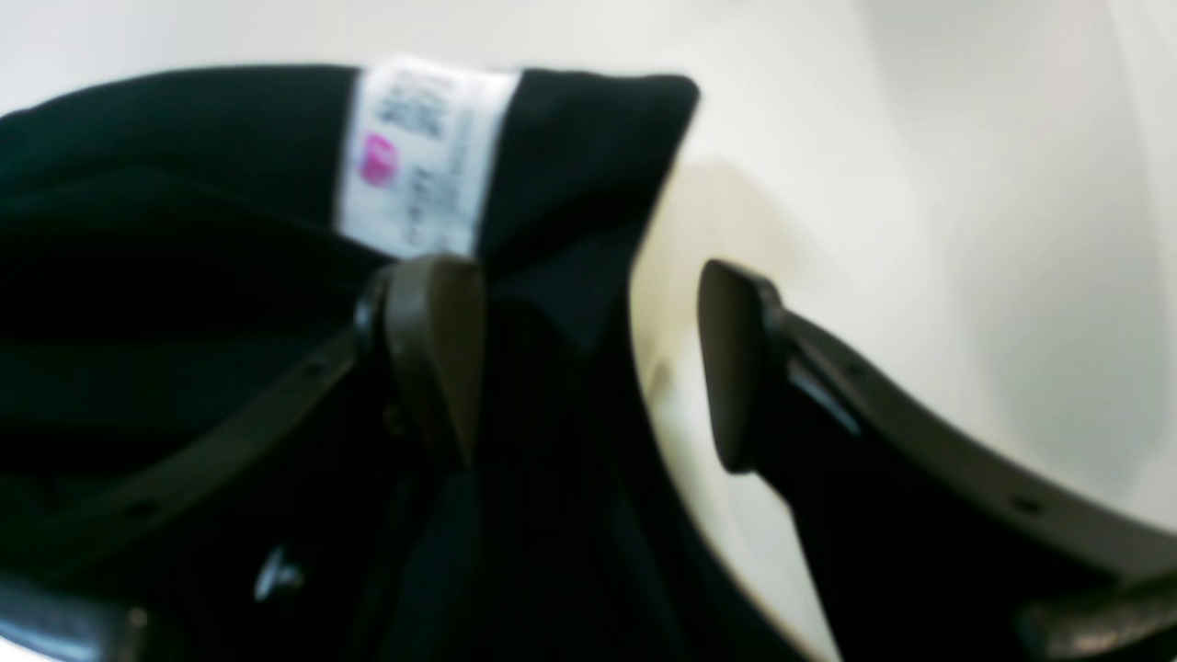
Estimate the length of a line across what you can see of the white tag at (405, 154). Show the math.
True size: about 3.2 cm
Edge pixels: (347, 143), (492, 172)
Apparent size = sqrt((492 - 347)^2 + (172 - 143)^2) = 148 px
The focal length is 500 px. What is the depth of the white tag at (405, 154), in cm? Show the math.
Depth = focal length * true size / apparent size = 500 * 3.2 / 148 = 10.8 cm
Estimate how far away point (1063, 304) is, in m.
0.142
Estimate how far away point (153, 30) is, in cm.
15.6
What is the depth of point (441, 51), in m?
0.158
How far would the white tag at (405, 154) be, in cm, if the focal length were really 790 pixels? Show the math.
Depth = focal length * true size / apparent size = 790 * 3.2 / 148 = 17.1 cm
